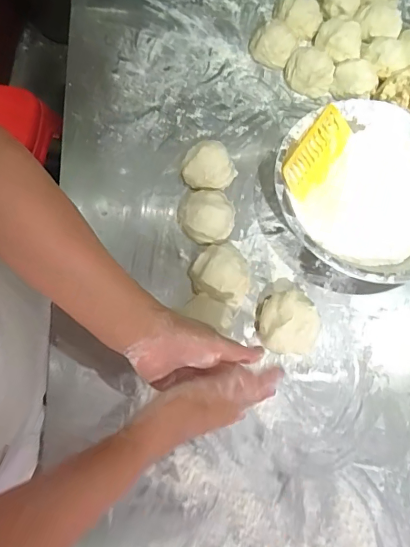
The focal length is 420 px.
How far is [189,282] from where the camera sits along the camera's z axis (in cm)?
63.1

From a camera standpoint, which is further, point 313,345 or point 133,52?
point 133,52

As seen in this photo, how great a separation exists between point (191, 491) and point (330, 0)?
851mm

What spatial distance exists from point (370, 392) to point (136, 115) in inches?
22.25

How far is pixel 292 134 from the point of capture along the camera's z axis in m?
0.61

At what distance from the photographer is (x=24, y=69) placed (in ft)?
5.73

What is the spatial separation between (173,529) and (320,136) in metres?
0.57

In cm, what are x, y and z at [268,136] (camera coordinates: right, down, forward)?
(11.2, -24.5, 70.7)

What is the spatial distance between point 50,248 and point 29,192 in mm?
55

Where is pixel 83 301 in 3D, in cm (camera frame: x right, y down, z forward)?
(-11.2, 2.2, 39.7)

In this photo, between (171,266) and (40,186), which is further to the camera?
(171,266)

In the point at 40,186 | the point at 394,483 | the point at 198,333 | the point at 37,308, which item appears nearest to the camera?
the point at 40,186

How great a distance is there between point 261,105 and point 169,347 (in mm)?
492

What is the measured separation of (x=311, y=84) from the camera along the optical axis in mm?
701

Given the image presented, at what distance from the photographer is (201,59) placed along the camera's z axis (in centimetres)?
72.9

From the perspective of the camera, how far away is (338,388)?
609mm

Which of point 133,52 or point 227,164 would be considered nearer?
point 227,164

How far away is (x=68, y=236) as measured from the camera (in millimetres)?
388

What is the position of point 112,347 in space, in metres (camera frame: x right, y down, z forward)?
(-0.088, 0.066, 0.415)

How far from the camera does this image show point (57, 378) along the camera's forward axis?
0.70m

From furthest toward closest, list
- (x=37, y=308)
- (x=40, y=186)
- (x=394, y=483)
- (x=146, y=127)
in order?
(x=146, y=127) → (x=394, y=483) → (x=37, y=308) → (x=40, y=186)

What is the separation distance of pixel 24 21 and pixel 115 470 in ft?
5.87

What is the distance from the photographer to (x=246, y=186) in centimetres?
67.2
